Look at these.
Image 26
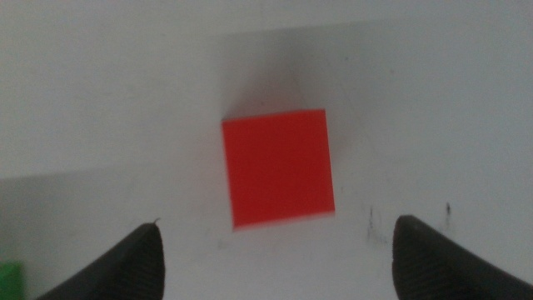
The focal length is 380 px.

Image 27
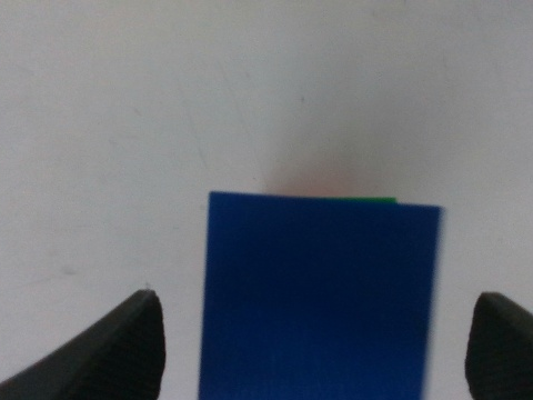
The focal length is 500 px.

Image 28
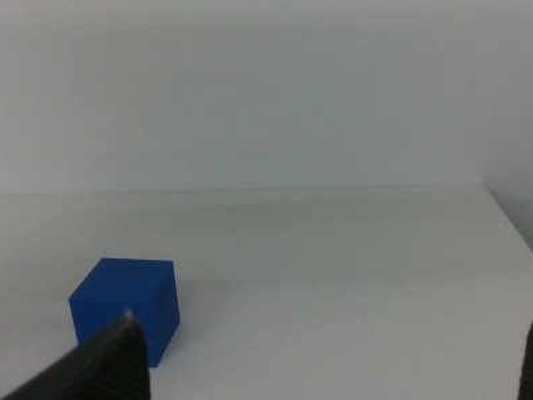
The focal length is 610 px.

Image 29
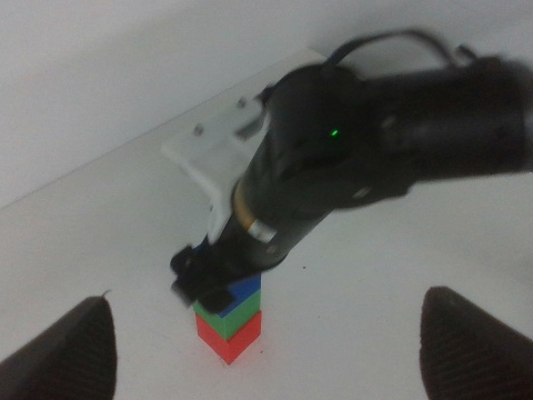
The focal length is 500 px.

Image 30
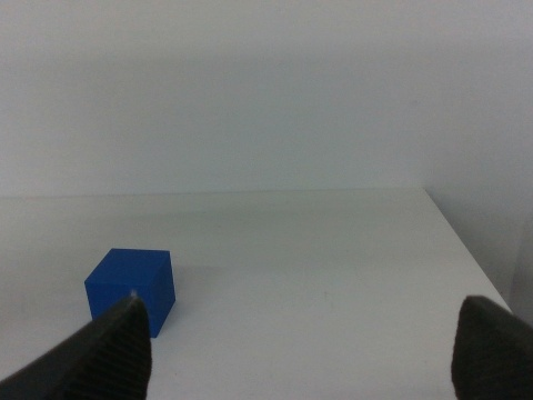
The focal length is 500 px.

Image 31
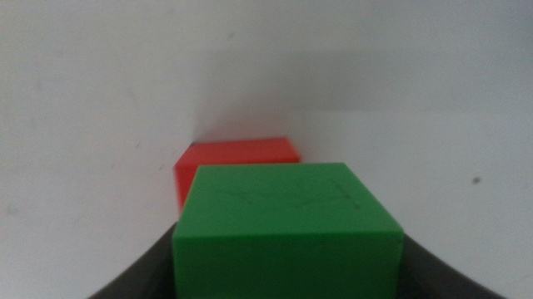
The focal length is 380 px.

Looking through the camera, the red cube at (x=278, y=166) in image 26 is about eighteen centimetres away.
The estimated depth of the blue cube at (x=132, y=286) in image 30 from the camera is thirty-eight centimetres.
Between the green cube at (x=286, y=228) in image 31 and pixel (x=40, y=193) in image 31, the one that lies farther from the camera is pixel (x=40, y=193) in image 31.
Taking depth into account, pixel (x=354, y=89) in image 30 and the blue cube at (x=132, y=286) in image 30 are thirty-seven centimetres apart.
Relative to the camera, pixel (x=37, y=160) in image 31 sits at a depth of nineteen centimetres.
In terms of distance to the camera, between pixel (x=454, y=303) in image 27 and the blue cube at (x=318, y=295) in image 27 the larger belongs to pixel (x=454, y=303) in image 27.
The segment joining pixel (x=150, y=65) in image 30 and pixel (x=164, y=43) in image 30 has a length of three centimetres.
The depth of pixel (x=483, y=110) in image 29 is twenty-two centimetres.
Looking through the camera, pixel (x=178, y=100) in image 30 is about sixty-one centimetres away.
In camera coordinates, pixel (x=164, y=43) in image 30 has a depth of fifty-eight centimetres.
